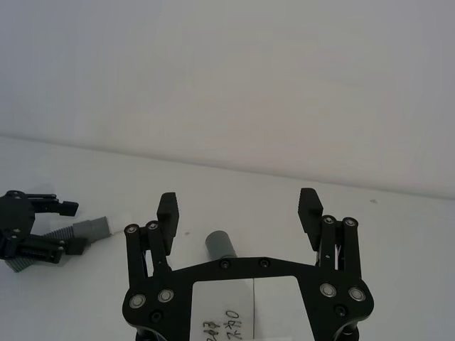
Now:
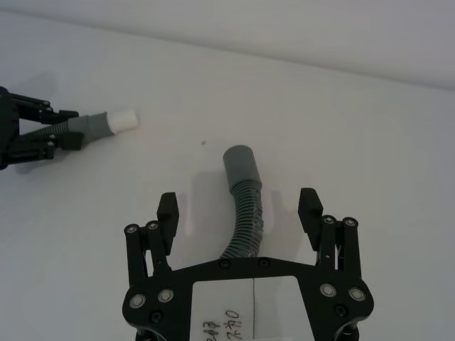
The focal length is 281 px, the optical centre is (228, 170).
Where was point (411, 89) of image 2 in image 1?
[338, 192]
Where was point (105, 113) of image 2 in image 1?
[105, 217]
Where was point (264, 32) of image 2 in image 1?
[228, 156]
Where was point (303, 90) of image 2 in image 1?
[262, 196]
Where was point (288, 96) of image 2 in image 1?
[251, 200]
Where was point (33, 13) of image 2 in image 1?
[38, 143]
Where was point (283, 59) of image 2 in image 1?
[243, 174]
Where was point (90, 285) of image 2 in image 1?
out of view
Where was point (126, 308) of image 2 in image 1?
on the gripper
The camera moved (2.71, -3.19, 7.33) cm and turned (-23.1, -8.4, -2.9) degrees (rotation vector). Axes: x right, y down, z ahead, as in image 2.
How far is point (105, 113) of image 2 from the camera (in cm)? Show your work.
In image 1: (105, 217)
Lens distortion: small
Without the rotation = (105, 217) rotated by (23.1, 8.4, 2.9) degrees = (151, 97)
Shift in x = 151 - 105 = 46 px
Pixels from centre = 151 - 228 = -77 px
Depth = (focal length * move right - pixels from centre * move ahead) / shift = (281 * 2.71 - (-77) * 7.33) / 46 = (761.51 - (-564.41)) / 46 = 1325.92 / 46 = 28.8 cm
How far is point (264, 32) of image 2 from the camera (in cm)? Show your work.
In image 1: (228, 156)
Lens distortion: small
Without the rotation = (228, 156) rotated by (23.1, 8.4, 2.9) degrees = (276, 33)
Shift in x = 276 - 264 = 12 px
Pixels from centre = 276 - 228 = 48 px
Depth = (focal length * move right - pixels from centre * move ahead) / shift = (281 * 2.71 - 48 * 7.33) / 12 = (761.51 - 351.84) / 12 = 409.67 / 12 = 34.1 cm
